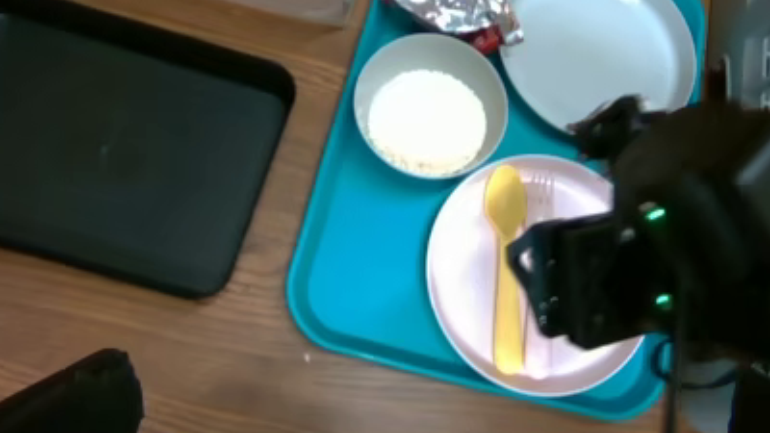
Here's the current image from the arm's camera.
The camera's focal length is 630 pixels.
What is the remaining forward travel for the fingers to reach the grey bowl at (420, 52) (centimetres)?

Looks like 43.1 centimetres.

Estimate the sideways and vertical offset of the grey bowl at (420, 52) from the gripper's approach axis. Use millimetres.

The in-plane displacement from the gripper axis to the grey bowl at (420, 52) amounts to 14 millimetres to the left and 73 millimetres down.

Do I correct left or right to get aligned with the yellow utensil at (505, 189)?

Right, I think.

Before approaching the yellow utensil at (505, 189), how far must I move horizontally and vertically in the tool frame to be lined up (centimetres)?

Aligning the claw with the yellow utensil at (505, 189) in gripper coordinates takes 5.5 centimetres to the right and 17.1 centimetres down.

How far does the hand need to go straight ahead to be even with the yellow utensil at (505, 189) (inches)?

About 14.9 inches.

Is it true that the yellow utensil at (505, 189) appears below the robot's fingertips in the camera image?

No.

